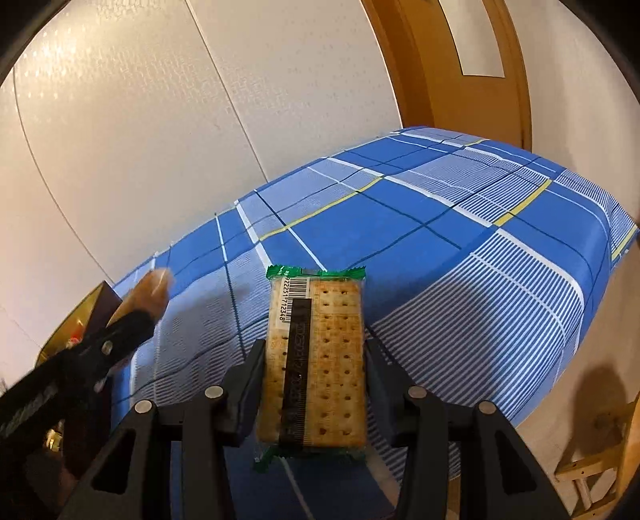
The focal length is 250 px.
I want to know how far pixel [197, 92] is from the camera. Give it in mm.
299 mm
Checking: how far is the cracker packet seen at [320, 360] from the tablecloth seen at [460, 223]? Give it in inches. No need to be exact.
7 in
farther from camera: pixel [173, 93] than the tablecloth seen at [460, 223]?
yes
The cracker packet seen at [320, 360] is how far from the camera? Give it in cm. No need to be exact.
10 cm
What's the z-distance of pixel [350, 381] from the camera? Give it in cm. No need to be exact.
9 cm
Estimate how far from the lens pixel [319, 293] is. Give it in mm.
126 mm
